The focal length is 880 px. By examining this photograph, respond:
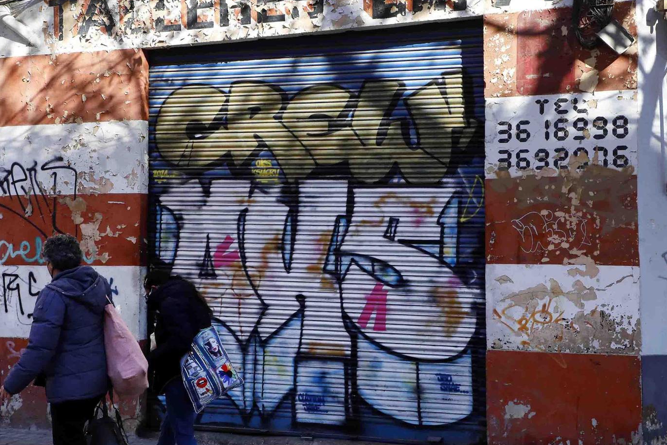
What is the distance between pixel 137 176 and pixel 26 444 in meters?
2.63

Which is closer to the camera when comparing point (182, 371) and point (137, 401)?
point (182, 371)

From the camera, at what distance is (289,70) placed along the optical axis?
26.3ft

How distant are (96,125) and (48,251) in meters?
3.16

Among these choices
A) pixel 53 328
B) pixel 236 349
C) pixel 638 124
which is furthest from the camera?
pixel 236 349

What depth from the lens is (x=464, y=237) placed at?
24.2 feet

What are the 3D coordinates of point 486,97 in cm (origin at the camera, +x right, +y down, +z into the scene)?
(125, -102, 717)

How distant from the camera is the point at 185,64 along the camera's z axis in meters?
8.39

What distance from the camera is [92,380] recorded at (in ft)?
18.0

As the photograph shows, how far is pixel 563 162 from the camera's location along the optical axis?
22.7 ft

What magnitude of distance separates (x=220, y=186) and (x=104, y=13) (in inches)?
80.5

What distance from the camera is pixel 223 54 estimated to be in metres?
8.25

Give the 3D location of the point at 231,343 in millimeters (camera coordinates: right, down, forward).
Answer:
(-937, 1111, 8117)

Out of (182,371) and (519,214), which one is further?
(519,214)

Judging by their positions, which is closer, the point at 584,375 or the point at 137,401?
the point at 584,375

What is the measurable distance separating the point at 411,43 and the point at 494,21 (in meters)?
0.77

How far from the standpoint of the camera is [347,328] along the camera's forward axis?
304 inches

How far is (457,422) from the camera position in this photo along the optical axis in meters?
7.34

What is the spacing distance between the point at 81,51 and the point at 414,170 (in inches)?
138

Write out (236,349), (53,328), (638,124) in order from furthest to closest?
(236,349)
(638,124)
(53,328)

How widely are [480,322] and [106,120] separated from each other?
402cm

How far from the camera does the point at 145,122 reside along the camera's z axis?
8.41m

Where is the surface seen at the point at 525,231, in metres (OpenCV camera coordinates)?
(1.54, 0.07, 7.00)
